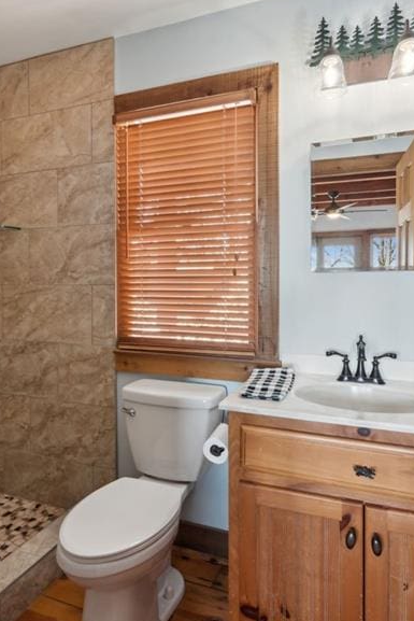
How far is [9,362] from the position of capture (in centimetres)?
236

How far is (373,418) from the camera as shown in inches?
46.3

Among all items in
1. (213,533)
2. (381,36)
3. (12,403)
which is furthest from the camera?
(12,403)

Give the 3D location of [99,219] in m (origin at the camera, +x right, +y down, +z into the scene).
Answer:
(-0.56, -0.47, 2.07)

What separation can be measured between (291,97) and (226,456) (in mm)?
1466

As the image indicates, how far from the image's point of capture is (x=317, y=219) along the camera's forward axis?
1.68 meters

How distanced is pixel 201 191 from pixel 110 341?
2.90 ft

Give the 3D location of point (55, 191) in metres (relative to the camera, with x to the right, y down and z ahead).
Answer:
(-0.83, -0.65, 2.18)

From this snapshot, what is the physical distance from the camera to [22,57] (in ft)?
7.27

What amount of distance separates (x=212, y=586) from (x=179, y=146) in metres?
1.97

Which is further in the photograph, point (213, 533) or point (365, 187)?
point (213, 533)

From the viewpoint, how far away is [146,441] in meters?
1.73

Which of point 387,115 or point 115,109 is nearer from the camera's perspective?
point 387,115

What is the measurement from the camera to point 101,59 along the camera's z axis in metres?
2.04

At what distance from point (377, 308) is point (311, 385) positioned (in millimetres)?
416

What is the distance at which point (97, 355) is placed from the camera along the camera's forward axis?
2118 mm

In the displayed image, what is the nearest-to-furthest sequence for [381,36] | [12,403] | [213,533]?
[381,36]
[213,533]
[12,403]

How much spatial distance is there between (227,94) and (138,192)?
0.61 meters

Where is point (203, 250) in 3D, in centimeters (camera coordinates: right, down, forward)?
(-2, -28, 189)

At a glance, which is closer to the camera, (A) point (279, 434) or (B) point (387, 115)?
(A) point (279, 434)

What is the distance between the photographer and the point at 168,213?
6.36 ft

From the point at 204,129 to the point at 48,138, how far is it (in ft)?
3.03

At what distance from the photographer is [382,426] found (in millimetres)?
1139
